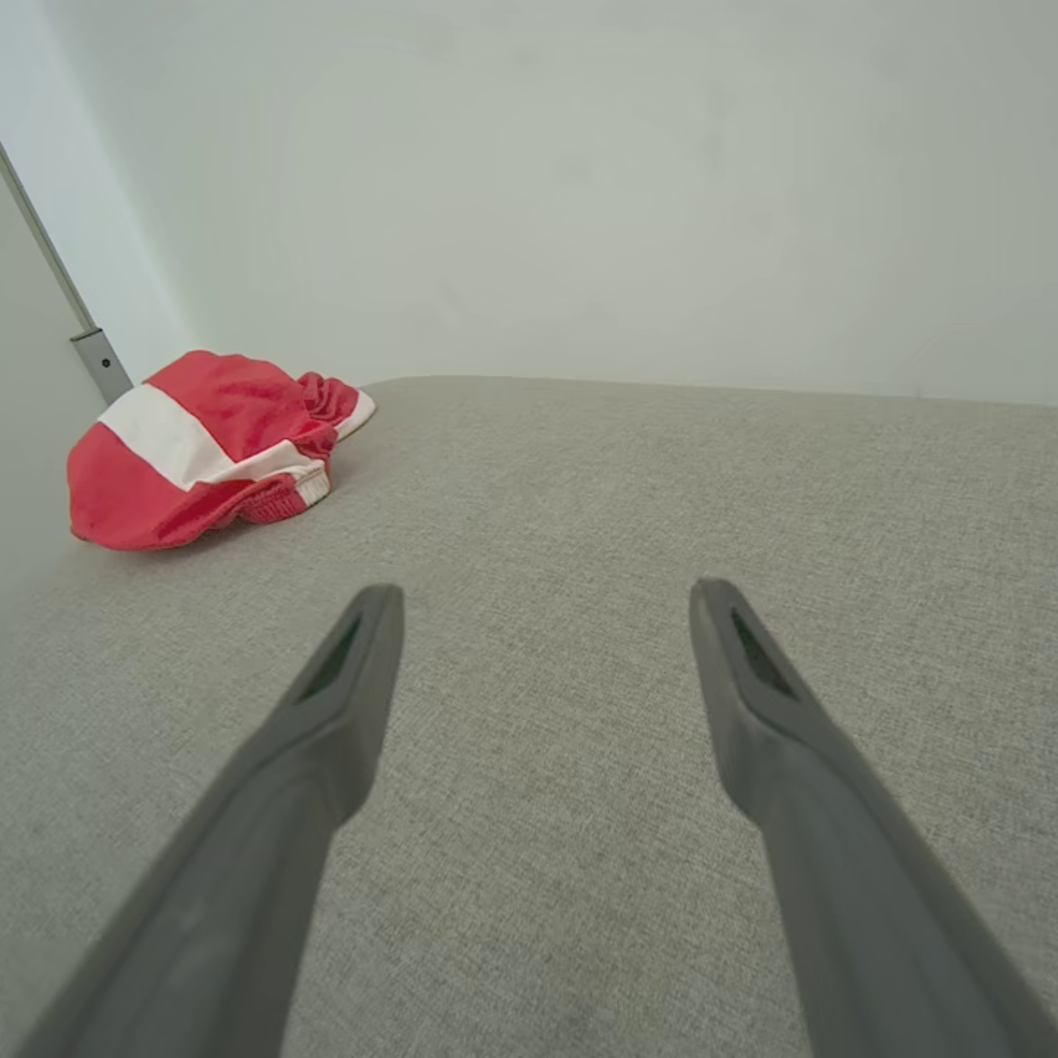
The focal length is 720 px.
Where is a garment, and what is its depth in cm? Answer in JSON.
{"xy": [202, 453], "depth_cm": 39.9}
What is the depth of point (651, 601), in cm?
25.0
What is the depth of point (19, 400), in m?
0.927
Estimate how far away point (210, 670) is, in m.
0.285
